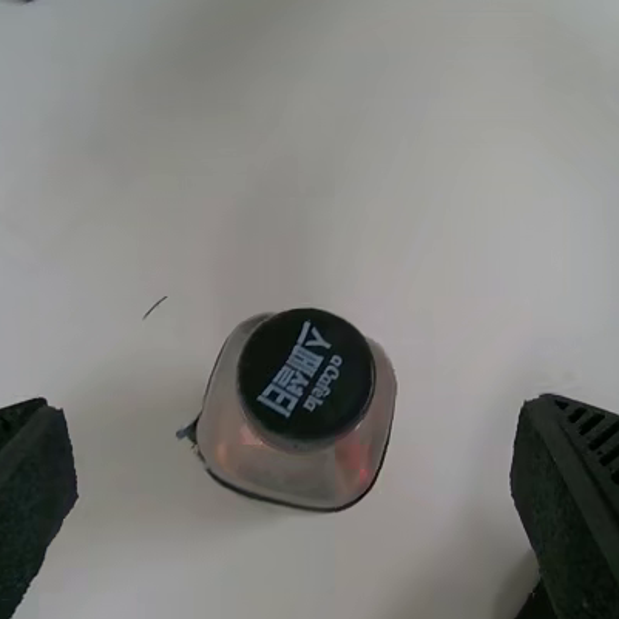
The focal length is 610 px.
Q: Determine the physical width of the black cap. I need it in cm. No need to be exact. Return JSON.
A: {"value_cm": 4}
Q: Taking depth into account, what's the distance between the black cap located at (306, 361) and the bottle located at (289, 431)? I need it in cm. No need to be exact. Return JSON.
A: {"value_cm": 2}
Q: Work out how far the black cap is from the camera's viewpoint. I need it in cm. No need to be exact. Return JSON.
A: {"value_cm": 16}
